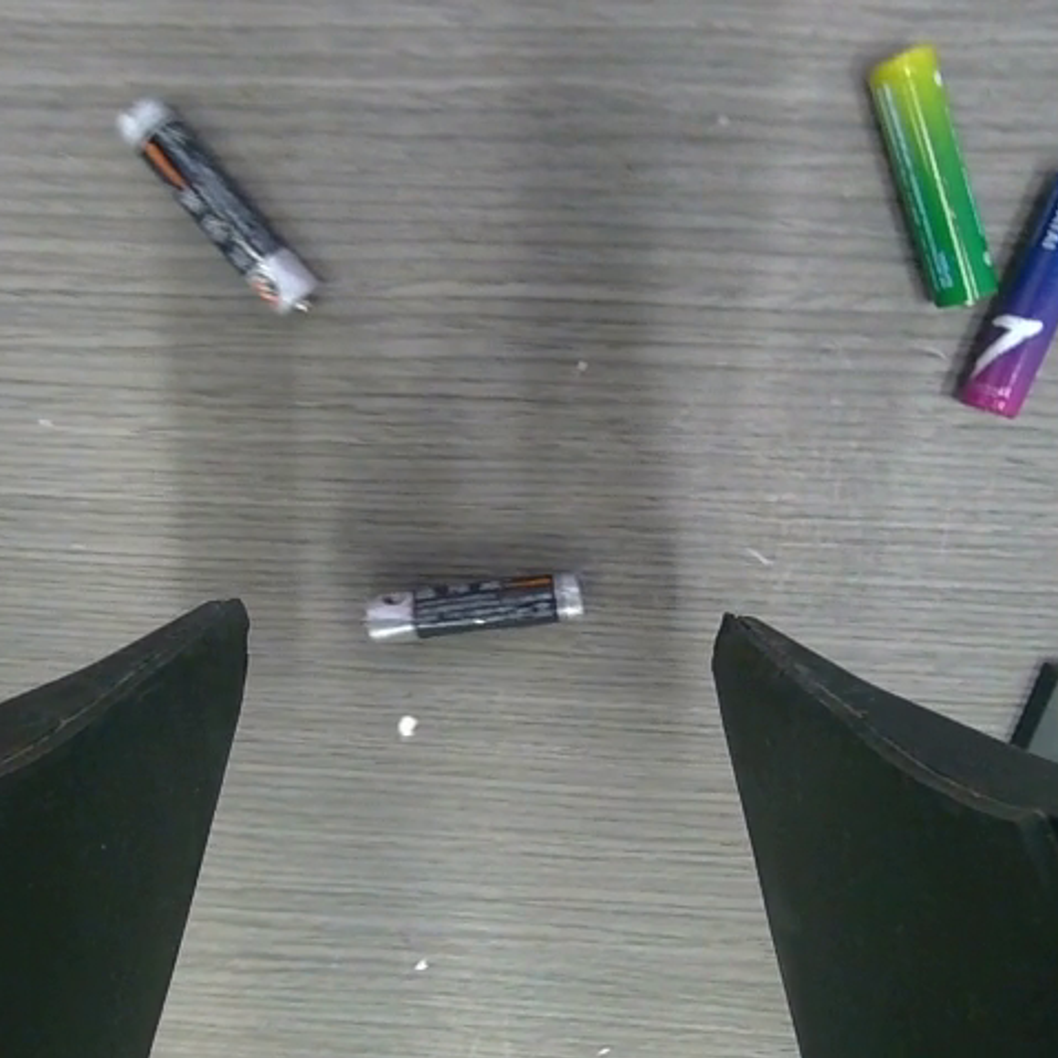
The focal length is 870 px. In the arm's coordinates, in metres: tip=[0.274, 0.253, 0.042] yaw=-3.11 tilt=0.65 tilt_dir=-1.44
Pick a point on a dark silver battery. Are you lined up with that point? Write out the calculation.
Dark silver battery: at (546, 597)
Where the gripper would land if lowered vertically: (488, 595)
Error right in the image ≈ 0.012 m
Error up in the image ≈ 0.000 m
Image right, in the arm's axes = (cos(yaw), sin(yaw)) = (cos(-3.11), sin(-3.11)) = (-1.000, -0.032)
Image up, in the arm's axes = (-sin(yaw), cos(yaw)) = (0.032, -1.000)
Move = error right × image right + error up × image up = 0.012 × (-1.000, -0.032) + 0.000 × (0.032, -1.000) = (-0.012, 0.000) m
New position = tip + move = (0.274, 0.253) + (-0.012, 0.000) = (0.262, 0.253) m
Length of the move = √((-0.012)² + 0.000²) = 0.012 m
Lined up (within 0.02 m)? 0.012 < 0.02, so yes
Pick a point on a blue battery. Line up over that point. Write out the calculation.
Blue battery: at (1032, 303)
Where the gripper would land if lowered vertically: (488, 595)
Error right in the image ≈ 0.095 m
Error up in the image ≈ 0.056 m
Image right, in the arm's axes = (cos(yaw), sin(yaw)) = (cos(-3.11), sin(-3.11)) = (-1.000, -0.032)
Image up, in the arm's axes = (-sin(yaw), cos(yaw)) = (0.032, -1.000)
Move = error right × image right + error up × image up = 0.095 × (-1.000, -0.032) + 0.056 × (0.032, -1.000) = (-0.093, -0.059) m
New position = tip + move = (0.274, 0.253) + (-0.093, -0.059) = (0.181, 0.194) m
Length of the move = √((-0.093)² + (-0.059)²) = 0.110 m
Lined up before moving (within 0.02 m)? 0.110 ≥ 0.02, so no
